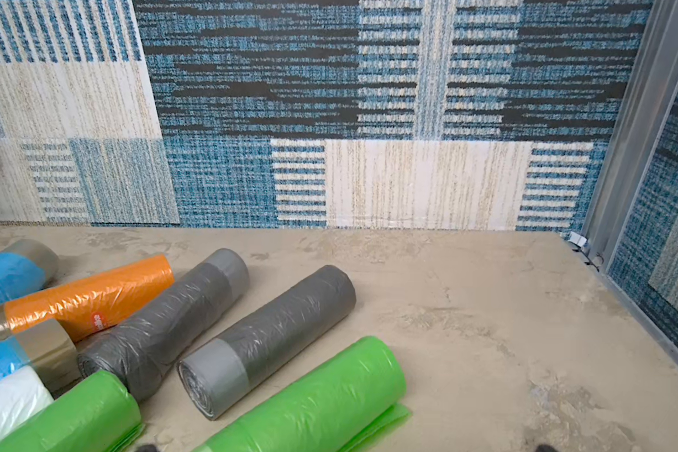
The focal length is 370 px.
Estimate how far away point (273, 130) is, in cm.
47.0
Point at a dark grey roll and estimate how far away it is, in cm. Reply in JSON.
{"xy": [225, 369], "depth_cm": 24.6}
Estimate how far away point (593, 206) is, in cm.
47.6
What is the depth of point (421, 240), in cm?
47.0
